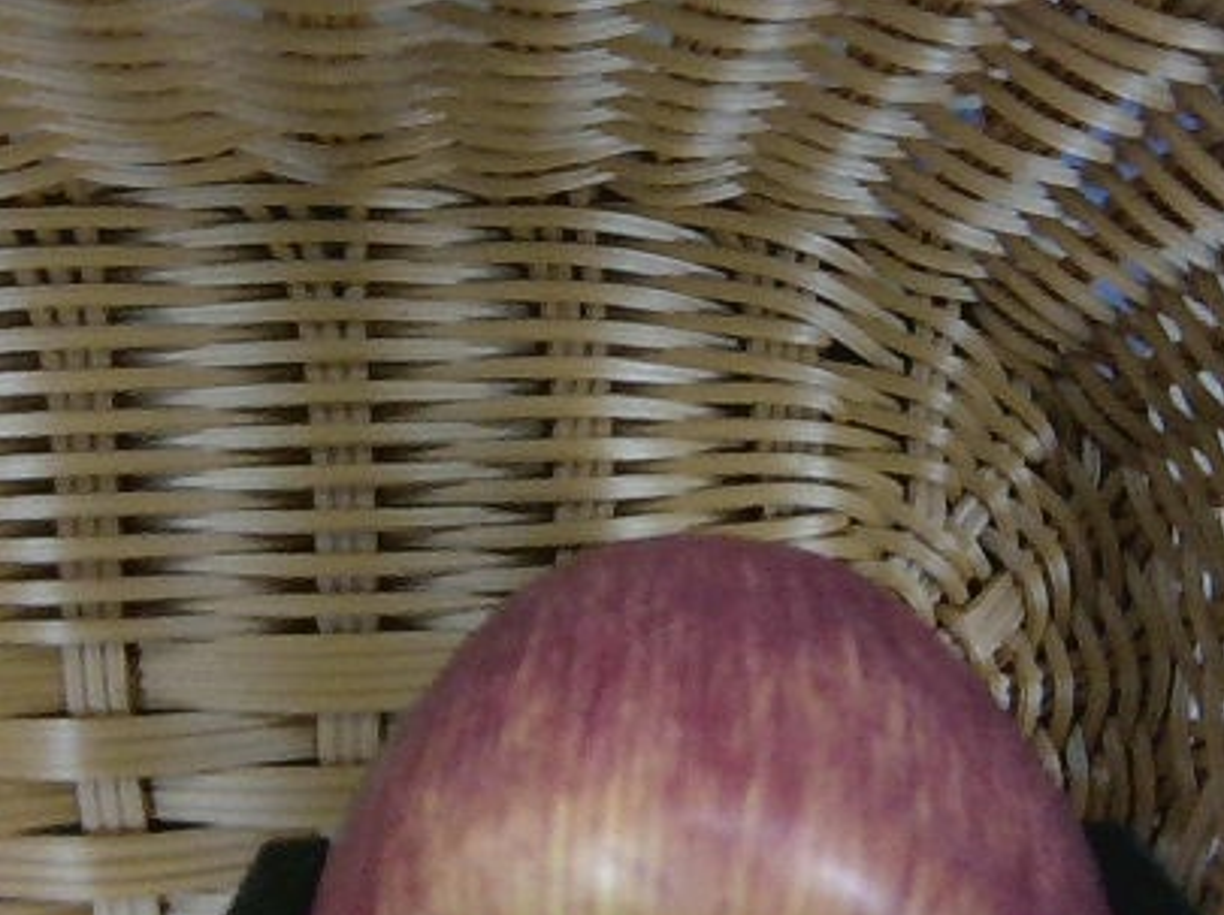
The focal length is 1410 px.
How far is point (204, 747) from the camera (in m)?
0.193
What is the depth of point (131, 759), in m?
0.191
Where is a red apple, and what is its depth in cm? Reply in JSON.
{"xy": [717, 828], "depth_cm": 11.3}
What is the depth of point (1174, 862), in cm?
21.1
